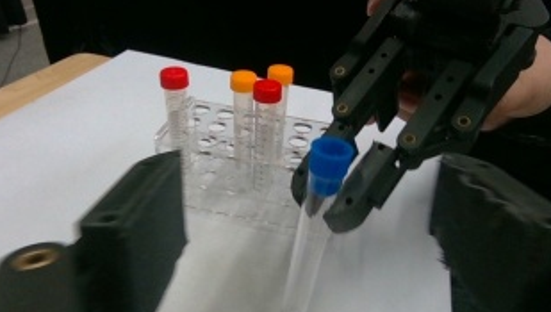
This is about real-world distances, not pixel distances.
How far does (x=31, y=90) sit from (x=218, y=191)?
0.382 metres

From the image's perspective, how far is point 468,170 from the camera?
0.090 metres

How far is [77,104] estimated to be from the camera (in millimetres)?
484

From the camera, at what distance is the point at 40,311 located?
54 millimetres

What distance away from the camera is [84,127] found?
0.444 metres

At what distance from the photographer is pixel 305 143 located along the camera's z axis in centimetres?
33.3

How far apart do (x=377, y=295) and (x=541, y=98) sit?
173 millimetres

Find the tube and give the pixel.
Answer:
(305,245)

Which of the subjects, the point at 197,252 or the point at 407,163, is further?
the point at 197,252

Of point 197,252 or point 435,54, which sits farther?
point 197,252

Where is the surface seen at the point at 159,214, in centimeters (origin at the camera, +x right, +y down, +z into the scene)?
(-2.4, 1.2, 8.1)

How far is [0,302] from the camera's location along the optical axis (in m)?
0.055

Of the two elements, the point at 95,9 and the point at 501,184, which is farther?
the point at 95,9

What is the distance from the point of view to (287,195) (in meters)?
0.321

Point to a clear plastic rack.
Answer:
[211, 134]

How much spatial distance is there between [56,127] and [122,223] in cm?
43.6

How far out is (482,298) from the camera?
0.079 metres

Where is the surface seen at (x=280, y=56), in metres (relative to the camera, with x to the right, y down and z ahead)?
(0.015, -0.286, 1.119)

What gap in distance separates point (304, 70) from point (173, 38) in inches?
18.67
